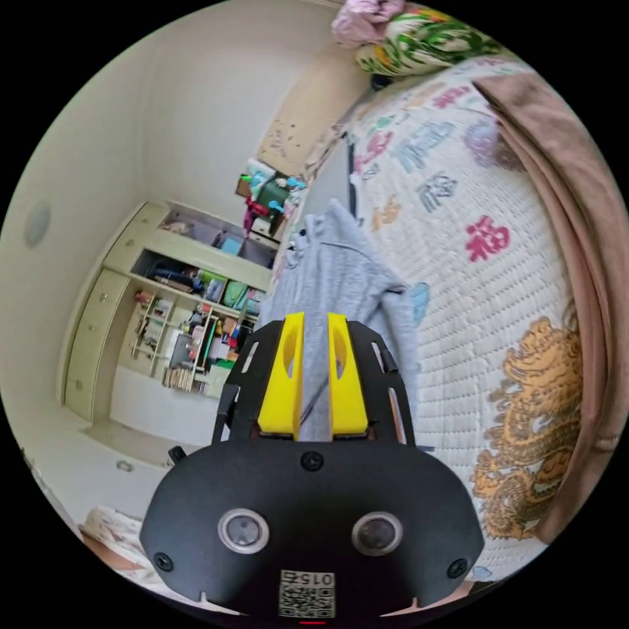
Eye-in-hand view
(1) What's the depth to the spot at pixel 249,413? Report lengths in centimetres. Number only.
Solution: 6.3
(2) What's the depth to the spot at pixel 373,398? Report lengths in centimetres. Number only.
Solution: 6.9
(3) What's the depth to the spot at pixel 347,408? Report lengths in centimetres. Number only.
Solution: 6.6
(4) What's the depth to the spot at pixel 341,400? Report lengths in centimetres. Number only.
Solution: 6.8
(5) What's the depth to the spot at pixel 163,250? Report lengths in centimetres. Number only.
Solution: 234.3
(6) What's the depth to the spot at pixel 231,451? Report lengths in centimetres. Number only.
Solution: 4.5
